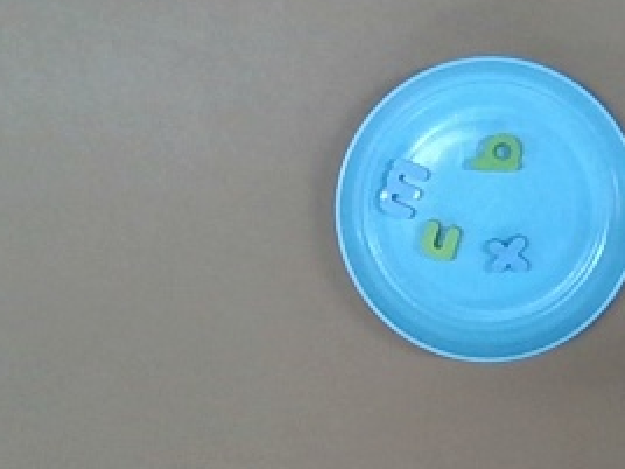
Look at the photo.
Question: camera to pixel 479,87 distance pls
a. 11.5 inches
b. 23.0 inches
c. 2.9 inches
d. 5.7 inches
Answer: b

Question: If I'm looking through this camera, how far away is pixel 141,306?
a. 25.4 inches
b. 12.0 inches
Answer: a

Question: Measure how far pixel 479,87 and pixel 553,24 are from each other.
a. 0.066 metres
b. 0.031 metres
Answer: a

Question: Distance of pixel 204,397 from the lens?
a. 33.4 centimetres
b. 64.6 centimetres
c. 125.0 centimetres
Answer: b

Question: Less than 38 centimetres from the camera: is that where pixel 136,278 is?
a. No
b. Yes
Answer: a

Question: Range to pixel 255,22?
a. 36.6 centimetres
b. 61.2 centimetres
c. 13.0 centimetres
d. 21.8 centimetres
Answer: b

